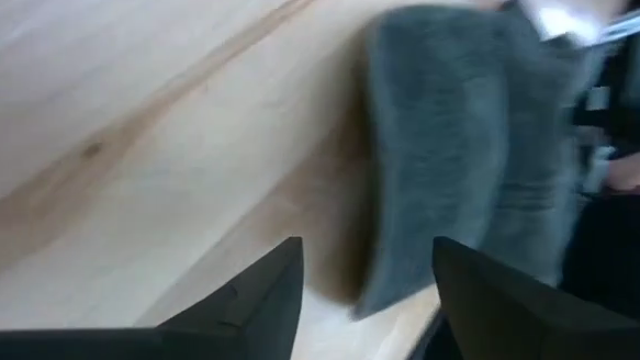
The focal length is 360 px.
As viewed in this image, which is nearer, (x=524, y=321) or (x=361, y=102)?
(x=524, y=321)

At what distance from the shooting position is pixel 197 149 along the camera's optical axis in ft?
0.353

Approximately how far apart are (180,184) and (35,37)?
48mm

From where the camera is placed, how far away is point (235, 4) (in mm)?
104

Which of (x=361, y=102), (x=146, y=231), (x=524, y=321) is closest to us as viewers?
(x=524, y=321)

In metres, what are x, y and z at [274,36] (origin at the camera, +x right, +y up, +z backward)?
(-0.014, 0.046, -0.115)

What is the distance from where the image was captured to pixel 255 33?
11.1 centimetres

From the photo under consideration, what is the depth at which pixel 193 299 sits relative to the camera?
0.121 meters

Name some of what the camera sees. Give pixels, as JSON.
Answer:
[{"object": "hat", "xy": [449, 149]}]

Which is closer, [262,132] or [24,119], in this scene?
[24,119]

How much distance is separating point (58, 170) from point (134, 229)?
0.025m

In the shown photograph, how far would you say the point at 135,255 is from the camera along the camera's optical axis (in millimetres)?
103

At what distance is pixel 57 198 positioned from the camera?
87 mm

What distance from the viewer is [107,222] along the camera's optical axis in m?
0.096

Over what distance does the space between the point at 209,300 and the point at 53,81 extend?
0.060 m

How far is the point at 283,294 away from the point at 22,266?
0.206 feet

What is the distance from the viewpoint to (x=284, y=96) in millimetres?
124

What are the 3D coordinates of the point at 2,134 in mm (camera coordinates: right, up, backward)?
(-67, 10, -77)
